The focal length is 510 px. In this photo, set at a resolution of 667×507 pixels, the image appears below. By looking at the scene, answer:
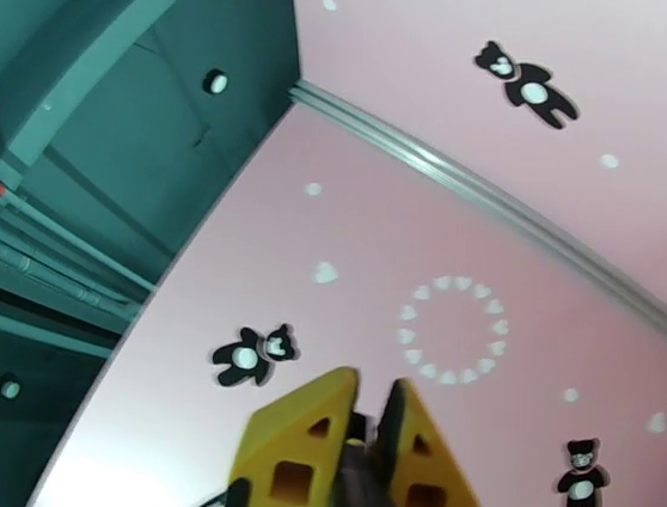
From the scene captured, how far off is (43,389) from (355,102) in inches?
132.91

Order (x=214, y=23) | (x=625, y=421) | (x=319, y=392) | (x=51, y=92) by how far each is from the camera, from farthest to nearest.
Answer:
1. (x=214, y=23)
2. (x=51, y=92)
3. (x=625, y=421)
4. (x=319, y=392)

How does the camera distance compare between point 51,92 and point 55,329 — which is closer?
point 51,92

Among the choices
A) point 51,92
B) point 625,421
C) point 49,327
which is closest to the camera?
point 625,421

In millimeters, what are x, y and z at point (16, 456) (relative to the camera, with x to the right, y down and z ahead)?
(-2466, 1474, 2977)

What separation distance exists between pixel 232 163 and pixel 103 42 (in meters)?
2.10

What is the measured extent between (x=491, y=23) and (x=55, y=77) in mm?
2254

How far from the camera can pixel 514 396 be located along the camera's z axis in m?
0.72

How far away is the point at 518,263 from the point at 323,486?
0.74 meters

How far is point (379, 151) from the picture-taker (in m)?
0.88

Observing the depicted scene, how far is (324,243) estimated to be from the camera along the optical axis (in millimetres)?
833

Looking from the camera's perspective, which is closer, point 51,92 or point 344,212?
point 344,212

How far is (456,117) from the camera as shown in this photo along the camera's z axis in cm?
72.6

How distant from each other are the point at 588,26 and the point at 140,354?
31.96 inches

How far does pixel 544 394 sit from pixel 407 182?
419mm

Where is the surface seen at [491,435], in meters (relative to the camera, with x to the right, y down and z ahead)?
(0.241, 0.277, 0.706)

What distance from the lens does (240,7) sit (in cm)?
324.7

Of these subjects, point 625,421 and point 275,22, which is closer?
point 625,421

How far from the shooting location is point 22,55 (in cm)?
211.5

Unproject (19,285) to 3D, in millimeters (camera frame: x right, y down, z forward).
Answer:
(-1862, 149, 2509)

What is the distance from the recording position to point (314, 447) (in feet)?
0.36

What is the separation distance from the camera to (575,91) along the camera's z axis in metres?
0.52

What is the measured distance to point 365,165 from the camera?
2.853 ft
